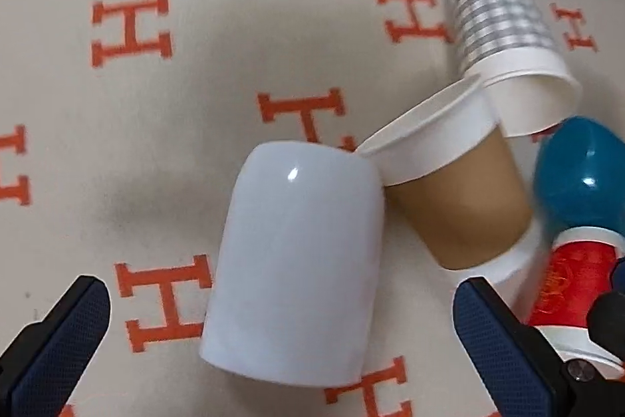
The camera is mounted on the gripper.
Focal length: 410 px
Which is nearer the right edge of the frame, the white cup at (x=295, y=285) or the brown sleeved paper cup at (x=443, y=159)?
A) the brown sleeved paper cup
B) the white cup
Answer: A)
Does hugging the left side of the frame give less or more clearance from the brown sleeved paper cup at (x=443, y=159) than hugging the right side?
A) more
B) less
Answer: A)
